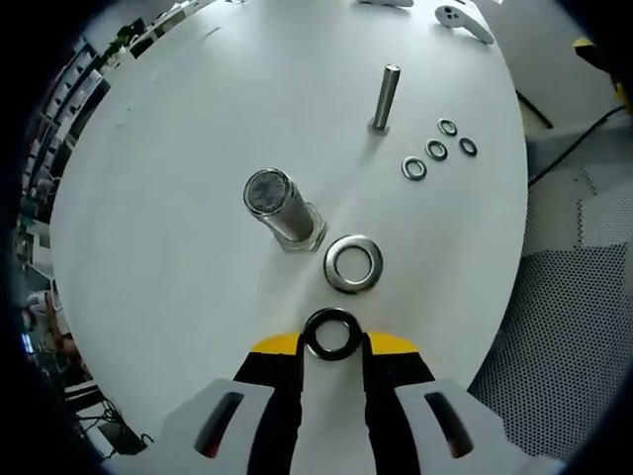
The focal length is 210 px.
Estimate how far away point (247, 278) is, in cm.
13.3
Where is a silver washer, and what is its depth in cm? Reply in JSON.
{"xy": [357, 241], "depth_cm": 13.3}
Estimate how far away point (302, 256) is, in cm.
13.4
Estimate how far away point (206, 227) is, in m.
0.139
